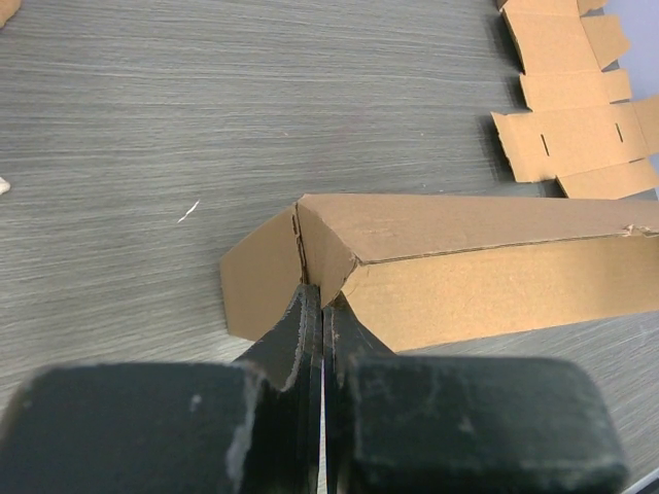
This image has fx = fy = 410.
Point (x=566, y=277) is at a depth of 203 millimetres.
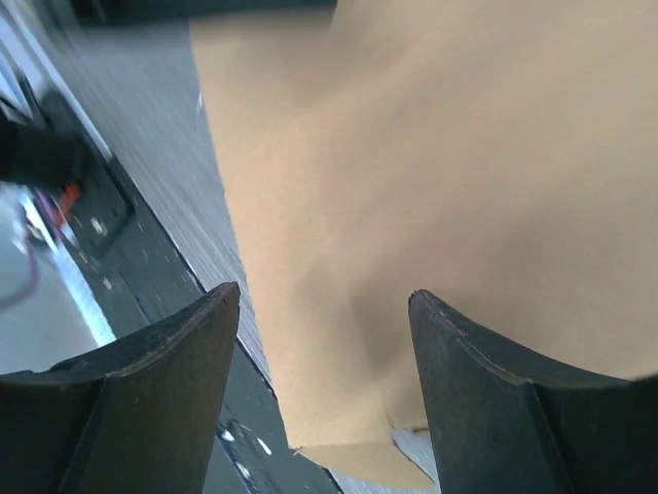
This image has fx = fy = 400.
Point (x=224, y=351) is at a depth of 129 millimetres.
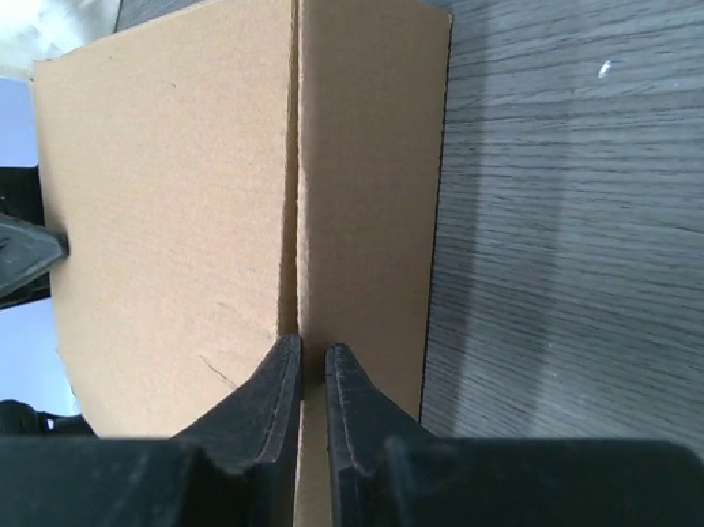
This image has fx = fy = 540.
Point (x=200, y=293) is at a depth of 182 millimetres.
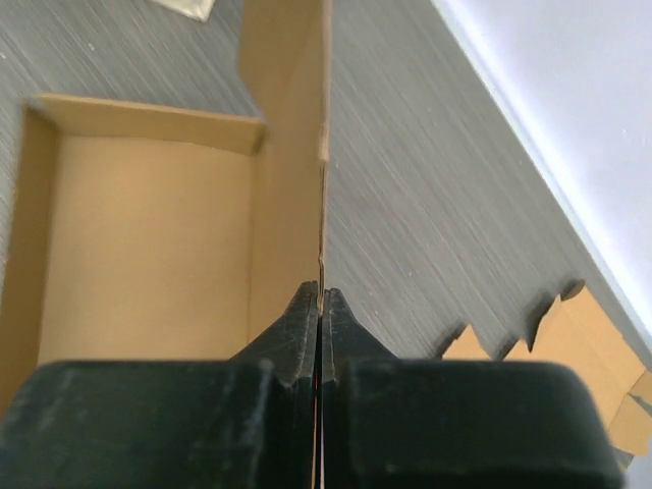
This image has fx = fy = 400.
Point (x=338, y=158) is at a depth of 462 millimetres.
